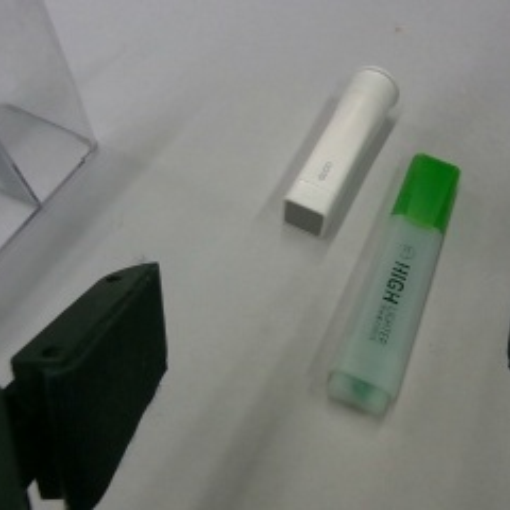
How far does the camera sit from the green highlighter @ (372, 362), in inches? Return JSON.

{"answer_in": 6.4}

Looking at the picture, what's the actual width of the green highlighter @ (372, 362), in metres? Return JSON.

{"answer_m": 0.023}

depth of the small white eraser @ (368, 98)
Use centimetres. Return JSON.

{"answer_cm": 21.5}

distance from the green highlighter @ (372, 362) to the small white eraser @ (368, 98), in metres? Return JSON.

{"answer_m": 0.123}

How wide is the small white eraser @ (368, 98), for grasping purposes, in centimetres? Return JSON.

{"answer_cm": 2.0}

